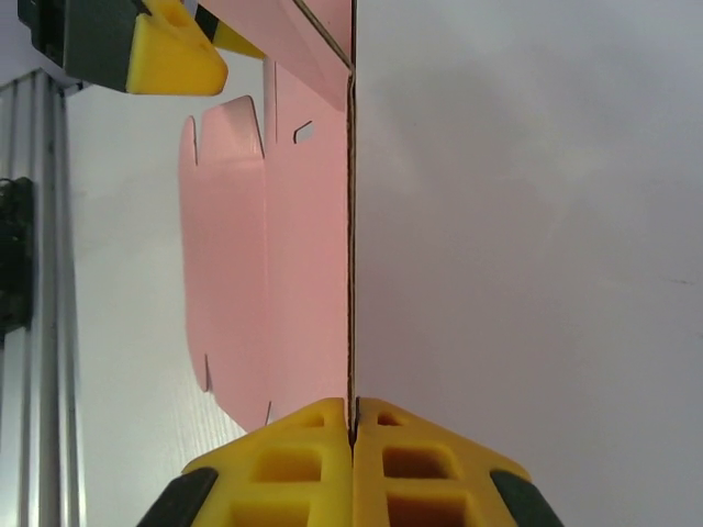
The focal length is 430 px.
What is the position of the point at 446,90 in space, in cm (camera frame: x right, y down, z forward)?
(9.2, -17.1, 42.3)

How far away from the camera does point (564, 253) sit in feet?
1.076

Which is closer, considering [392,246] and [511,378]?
[511,378]

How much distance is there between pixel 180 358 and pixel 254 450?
32.5cm

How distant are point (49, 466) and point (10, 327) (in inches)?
5.79

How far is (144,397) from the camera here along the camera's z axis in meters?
0.357

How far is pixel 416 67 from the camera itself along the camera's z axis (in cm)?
44.6

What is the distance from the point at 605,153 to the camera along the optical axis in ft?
1.164

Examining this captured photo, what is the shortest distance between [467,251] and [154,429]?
11.42 inches

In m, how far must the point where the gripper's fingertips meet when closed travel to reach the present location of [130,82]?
0.147

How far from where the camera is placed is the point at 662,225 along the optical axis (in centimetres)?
31.9

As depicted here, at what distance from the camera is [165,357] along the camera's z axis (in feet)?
1.208

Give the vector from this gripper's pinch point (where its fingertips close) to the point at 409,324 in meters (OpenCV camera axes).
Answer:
(0.042, 0.012, 0.239)

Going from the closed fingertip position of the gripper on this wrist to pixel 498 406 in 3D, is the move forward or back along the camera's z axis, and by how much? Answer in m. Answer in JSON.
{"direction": "forward", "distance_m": 0.200}

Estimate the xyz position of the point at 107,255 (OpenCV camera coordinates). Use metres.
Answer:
(-0.251, -0.008, 0.434)

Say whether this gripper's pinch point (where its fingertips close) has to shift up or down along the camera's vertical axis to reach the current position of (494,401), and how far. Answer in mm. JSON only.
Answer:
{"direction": "down", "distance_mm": 60}

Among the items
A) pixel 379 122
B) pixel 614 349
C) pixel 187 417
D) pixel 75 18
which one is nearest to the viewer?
pixel 75 18

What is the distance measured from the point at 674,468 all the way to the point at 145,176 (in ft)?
1.714

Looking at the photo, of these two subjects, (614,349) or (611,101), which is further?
(611,101)

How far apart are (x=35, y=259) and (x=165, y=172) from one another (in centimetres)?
16.3

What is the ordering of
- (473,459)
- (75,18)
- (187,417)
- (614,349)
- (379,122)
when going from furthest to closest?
(379,122) → (187,417) → (614,349) → (75,18) → (473,459)

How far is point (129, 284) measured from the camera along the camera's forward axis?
1.348ft

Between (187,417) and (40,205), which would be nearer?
(187,417)

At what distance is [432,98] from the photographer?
0.423 meters

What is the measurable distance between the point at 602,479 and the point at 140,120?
571mm

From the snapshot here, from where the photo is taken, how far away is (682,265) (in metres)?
0.304

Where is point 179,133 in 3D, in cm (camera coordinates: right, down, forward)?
(-19.9, -14.8, 48.7)
